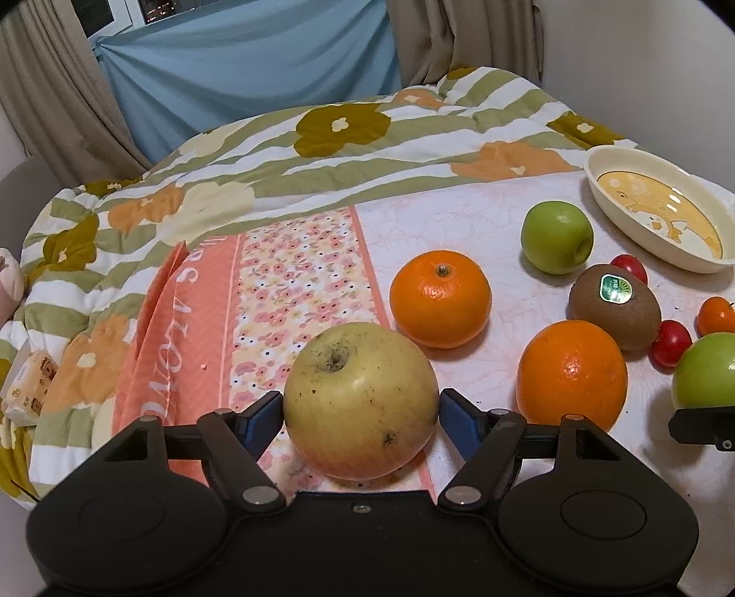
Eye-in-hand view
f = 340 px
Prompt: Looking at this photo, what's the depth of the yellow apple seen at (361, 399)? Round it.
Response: Approx. 5 inches.

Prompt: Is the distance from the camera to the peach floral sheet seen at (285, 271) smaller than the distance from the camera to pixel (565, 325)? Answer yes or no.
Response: No.

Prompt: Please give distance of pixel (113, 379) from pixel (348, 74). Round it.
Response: Approx. 54 inches.

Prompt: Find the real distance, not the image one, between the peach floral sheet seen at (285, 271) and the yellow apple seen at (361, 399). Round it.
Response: Approx. 7 inches.

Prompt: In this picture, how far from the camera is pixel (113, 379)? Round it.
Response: Approx. 18 inches.

